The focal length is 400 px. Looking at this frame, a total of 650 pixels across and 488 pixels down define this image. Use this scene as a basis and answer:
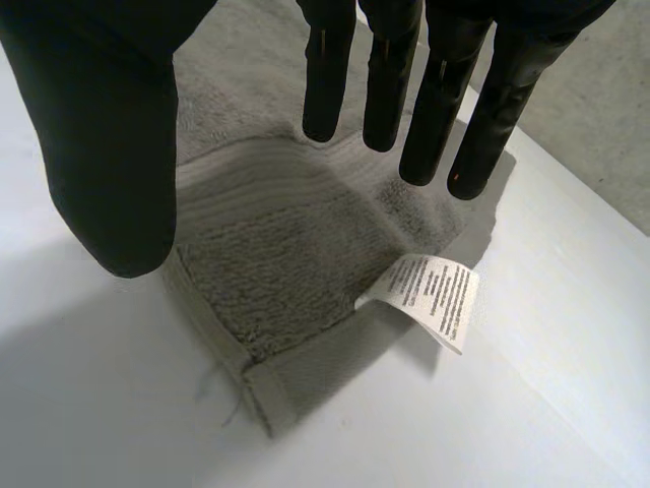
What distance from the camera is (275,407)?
0.403 feet

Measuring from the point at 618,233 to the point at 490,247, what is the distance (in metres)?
0.346

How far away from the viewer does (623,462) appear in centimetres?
18.4

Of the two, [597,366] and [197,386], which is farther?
[597,366]

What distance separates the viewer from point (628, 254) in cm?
44.0

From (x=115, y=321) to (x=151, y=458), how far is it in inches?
1.57

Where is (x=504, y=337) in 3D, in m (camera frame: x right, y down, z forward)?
(0.092, 0.049, 0.201)

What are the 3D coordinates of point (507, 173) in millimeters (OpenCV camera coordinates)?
(189, -68, 405)

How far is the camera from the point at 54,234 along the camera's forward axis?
0.126m

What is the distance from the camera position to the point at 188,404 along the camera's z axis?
112mm

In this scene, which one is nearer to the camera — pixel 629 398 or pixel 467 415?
pixel 467 415

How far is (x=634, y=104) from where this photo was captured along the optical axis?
54.9 centimetres

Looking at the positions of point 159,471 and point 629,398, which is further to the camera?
point 629,398

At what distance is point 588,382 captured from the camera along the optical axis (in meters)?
0.212

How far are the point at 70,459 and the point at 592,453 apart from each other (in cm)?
20.4

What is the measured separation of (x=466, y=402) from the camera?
0.160 metres

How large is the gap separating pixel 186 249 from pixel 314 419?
7.3cm

